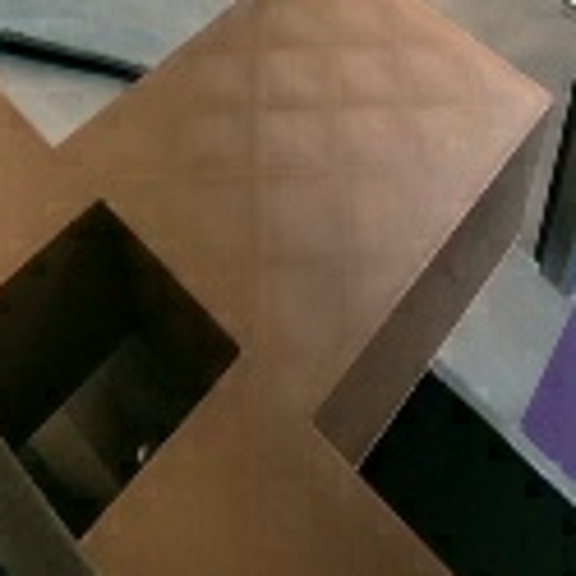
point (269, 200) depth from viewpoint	124 mm
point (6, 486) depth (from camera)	88 mm
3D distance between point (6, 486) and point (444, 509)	82 mm
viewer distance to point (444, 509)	139 mm
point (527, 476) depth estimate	130 mm
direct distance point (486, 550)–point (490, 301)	281 mm
